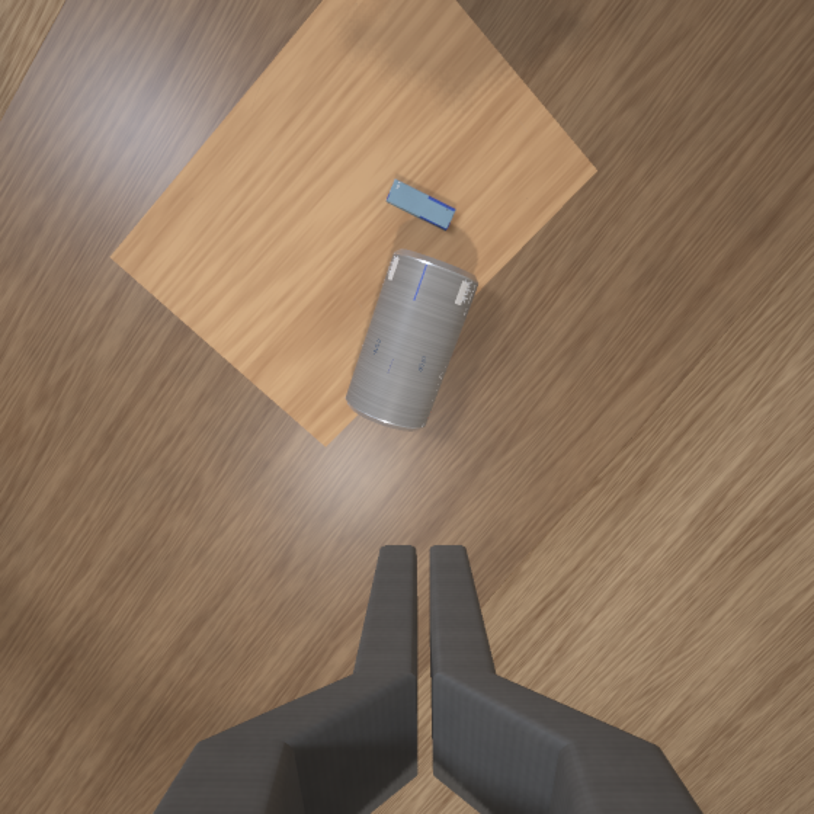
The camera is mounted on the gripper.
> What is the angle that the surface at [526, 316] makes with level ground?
Approximately 0 degrees
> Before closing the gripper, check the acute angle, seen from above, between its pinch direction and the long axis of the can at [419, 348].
Approximately 69 degrees
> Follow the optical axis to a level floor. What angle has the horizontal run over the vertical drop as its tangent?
Approximately 14 degrees
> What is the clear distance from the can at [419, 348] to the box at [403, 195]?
Approximately 2.6cm
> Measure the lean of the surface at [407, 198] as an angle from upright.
Approximately 89 degrees
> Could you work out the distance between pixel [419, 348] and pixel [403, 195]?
Approximately 12.0cm
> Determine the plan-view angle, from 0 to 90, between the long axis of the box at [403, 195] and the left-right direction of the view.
Approximately 25 degrees
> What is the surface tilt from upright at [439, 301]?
Approximately 78 degrees
